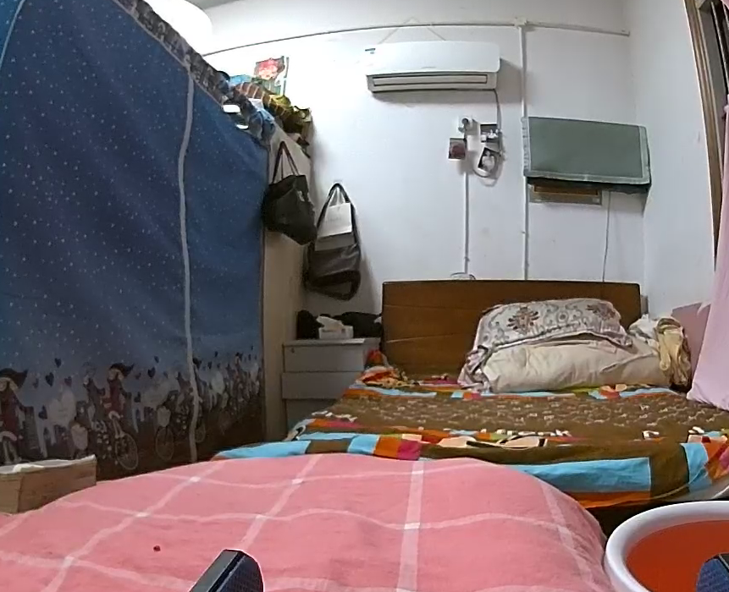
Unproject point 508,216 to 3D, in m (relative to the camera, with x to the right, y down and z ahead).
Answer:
(0.799, -0.468, 2.885)

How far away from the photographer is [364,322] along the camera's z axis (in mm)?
2825

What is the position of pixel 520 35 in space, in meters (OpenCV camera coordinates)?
(0.887, -1.731, 2.966)

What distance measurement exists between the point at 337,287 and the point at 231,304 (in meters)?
1.13

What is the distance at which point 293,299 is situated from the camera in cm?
275.4

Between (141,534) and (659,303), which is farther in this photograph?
(659,303)

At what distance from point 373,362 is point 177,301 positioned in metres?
1.30

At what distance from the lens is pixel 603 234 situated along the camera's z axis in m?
2.77

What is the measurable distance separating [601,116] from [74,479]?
3201 mm

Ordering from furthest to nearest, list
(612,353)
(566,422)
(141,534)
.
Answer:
(612,353) > (566,422) > (141,534)

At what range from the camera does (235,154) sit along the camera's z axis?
1947 mm

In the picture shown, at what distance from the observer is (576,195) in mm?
2821

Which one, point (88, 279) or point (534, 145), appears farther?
point (534, 145)

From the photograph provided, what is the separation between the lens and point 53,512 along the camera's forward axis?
35.2cm

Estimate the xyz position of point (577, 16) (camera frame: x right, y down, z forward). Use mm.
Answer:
(1266, -1944, 2917)

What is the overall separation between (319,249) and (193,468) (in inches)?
98.51

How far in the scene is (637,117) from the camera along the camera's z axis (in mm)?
2772

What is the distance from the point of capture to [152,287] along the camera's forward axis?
1.38 metres

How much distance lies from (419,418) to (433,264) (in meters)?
1.50

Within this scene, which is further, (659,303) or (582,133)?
(582,133)

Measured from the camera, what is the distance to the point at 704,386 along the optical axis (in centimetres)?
168.1

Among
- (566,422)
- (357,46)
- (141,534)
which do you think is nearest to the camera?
(141,534)

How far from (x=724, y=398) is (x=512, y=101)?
215.4 cm
